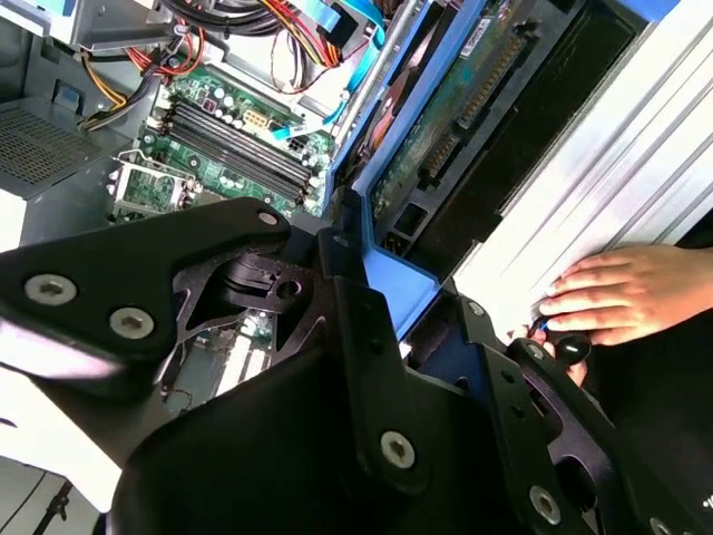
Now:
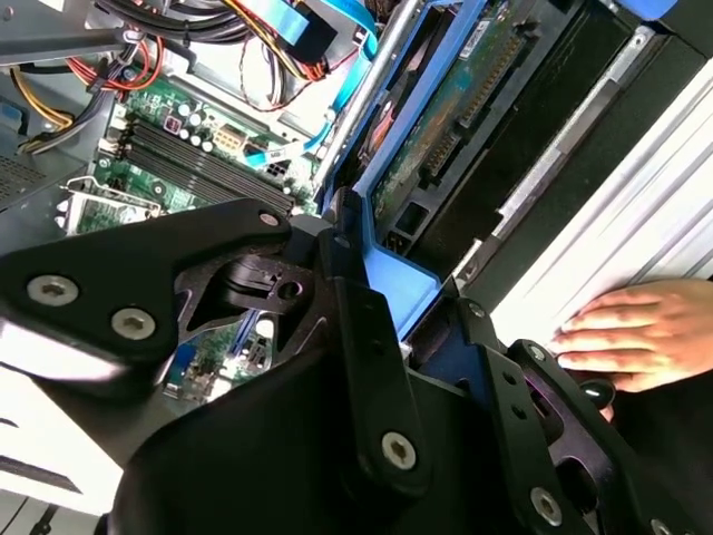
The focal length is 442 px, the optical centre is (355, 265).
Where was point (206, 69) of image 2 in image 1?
[238, 59]
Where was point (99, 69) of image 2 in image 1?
[153, 57]
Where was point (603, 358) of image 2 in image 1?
[584, 317]
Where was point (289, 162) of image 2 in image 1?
[307, 138]
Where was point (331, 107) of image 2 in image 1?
[346, 88]
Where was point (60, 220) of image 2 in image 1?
[111, 187]
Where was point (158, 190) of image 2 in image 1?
[194, 163]
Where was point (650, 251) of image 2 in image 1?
[621, 220]
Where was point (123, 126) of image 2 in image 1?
[167, 106]
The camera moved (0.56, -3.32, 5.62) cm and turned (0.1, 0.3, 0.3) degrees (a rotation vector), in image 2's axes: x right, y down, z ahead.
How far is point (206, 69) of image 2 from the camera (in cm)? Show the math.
In image 1: (238, 59)
Lens distortion: small
Without the rotation = (238, 59) rotated by (-0.1, -0.3, -0.3) degrees = (235, 60)
Shift in x = 235 - 206 = 29 px
Pixels from centre = 235 - 355 = -120 px
Depth = (focal length * move right - pixels from centre * move ahead) / shift = (442 * 0.56 - (-120) * 5.62) / 29 = (247.52 - (-674.4)) / 29 = 921.92 / 29 = 31.8 cm
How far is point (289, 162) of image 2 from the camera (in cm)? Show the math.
In image 1: (307, 138)
Lens distortion: small
Without the rotation = (307, 138) rotated by (-0.1, -0.3, -0.3) degrees = (304, 139)
Shift in y = 139 - 162 = -23 px
Pixels from centre = 139 - 265 = -126 px
Depth = (focal length * move down - pixels from centre * move ahead) / shift = (442 * (-3.32) - (-126) * 5.62) / (-23) = (-1467.44 - (-708.12)) / (-23) = -759.32 / (-23) = 33.0 cm
